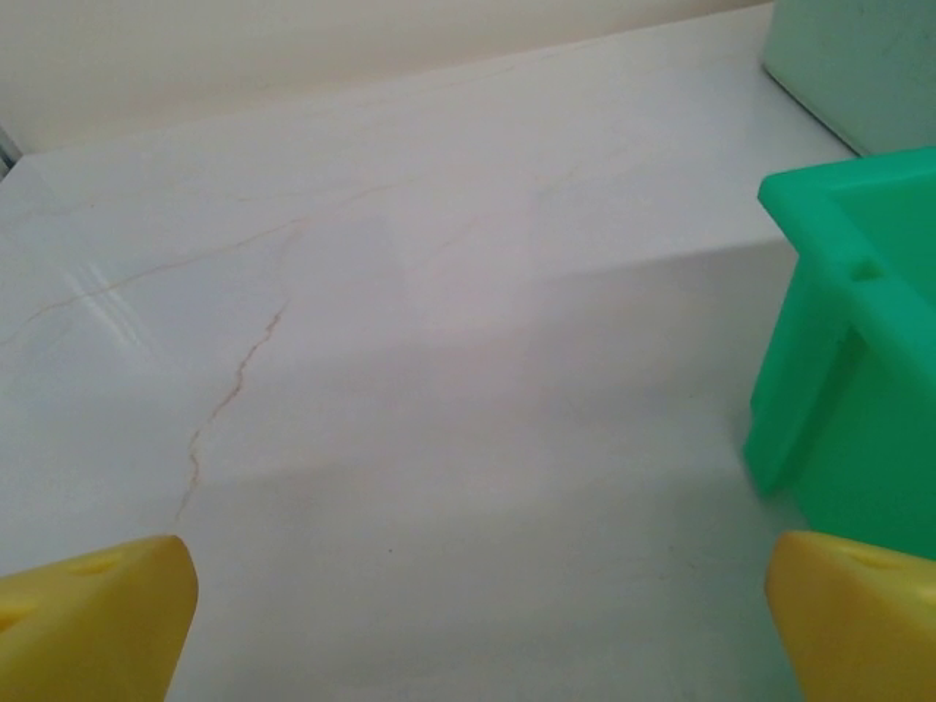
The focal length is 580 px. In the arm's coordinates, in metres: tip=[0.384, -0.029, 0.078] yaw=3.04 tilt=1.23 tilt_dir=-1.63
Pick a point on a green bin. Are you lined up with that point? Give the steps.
Green bin: at (843, 402)
Where the gripper would land if it went straight down: (510, 678)
Gap right in the picture ≈ 0.076 m
Gap up in the picture ≈ 0.035 m
Picture right, in the arm's axes = (cos(yaw), sin(yaw)) = (cos(3.04), sin(3.04)) = (-0.995, 0.101)
Picture up, in the arm's axes = (-sin(yaw), cos(yaw)) = (-0.101, -0.995)
Move = gap right × picture right + gap up × picture up = 0.076 × (-0.995, 0.101) + 0.035 × (-0.101, -0.995) = (-0.079, -0.027) m
New position = tip + move = (0.384, -0.029) + (-0.079, -0.027) = (0.305, -0.056) m
Length of the move = √((-0.079)² + (-0.027)²) = 0.083 m
Lined up (within 0.02 m)? 0.083 ≥ 0.02, so no
